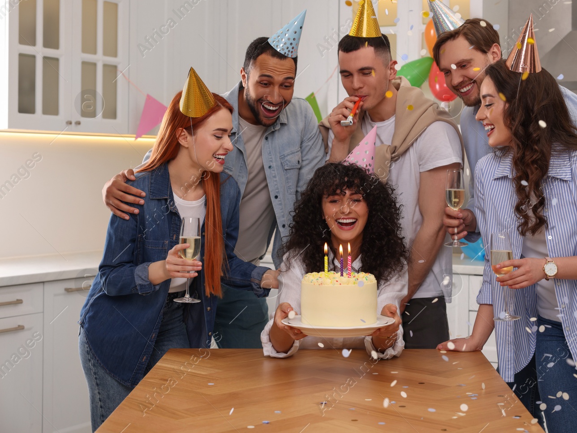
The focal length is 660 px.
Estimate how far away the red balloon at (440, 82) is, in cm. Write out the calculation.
Edges: (432, 62), (454, 99)
Actual size ≈ 23.2 cm
Apparent size = sqrt((454 - 432)^2 + (99 - 62)^2) = 43 px
Distance = focal length * actual size / apparent size = 660 * 23.2 / 43 = 356.1 cm
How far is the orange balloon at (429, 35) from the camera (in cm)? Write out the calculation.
Edges: (427, 22), (432, 55)
Actual size ≈ 18.3 cm
Apparent size = sqrt((432 - 427)^2 + (55 - 22)^2) = 33 px
Distance = focal length * actual size / apparent size = 660 * 18.3 / 33 = 366.0 cm
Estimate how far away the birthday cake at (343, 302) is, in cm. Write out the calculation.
Edges: (300, 299), (377, 299)
Actual size ≈ 18.1 cm
Apparent size = 377 - 300 = 77 px
Distance = focal length * actual size / apparent size = 660 * 18.1 / 77 = 155.1 cm
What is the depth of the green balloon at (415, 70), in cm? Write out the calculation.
Edges: (431, 58), (410, 84)
Actual size ≈ 18.5 cm
Apparent size = sqrt((431 - 410)^2 + (84 - 58)^2) = 33 px
Distance = focal length * actual size / apparent size = 660 * 18.5 / 33 = 370.0 cm
